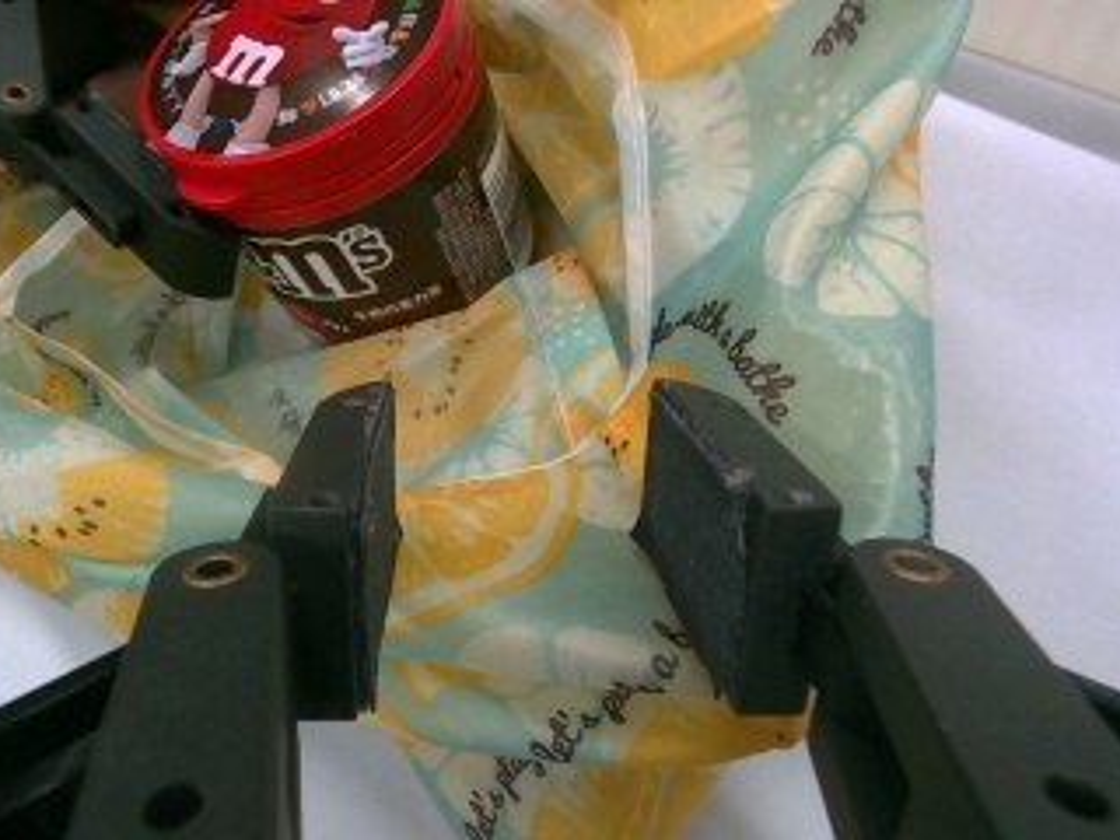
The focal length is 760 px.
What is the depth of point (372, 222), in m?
0.147
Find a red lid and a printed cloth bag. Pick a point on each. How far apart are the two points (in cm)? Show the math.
Red lid: at (306, 96), depth ≈ 13.3 cm
Printed cloth bag: at (537, 708), depth ≈ 11.7 cm
Difference in the image plane ≈ 10.9 cm
Depth difference = 13.3 - 11.7 = 1.6 cm
Straight-line distance = √(difference in the image plane² + depth difference²) = √(10.9² + 1.6²) = 11.0 cm
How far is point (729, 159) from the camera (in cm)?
13.5
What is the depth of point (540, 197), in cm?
18.1
